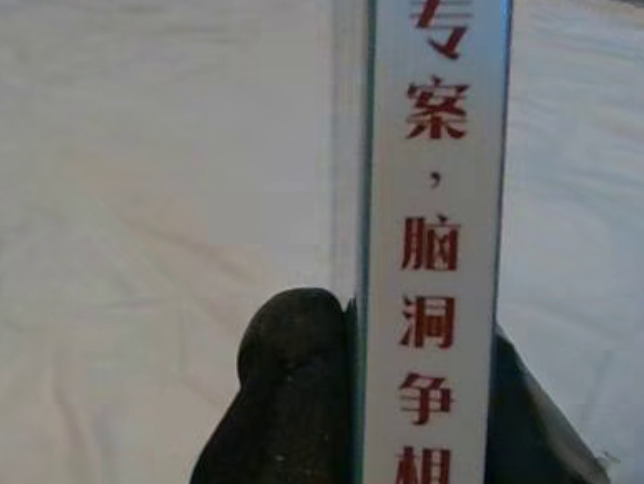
the thin book at pixel (430, 288) depth value (centimetres):
6.0
point (133, 298) depth value (centimetres):
37.0
point (252, 198) depth value (centimetres):
43.6
point (162, 251) depth value (centimetres):
40.0
point (54, 433) depth value (centimetres):
30.7
point (300, 443) depth value (centimetres):
6.5
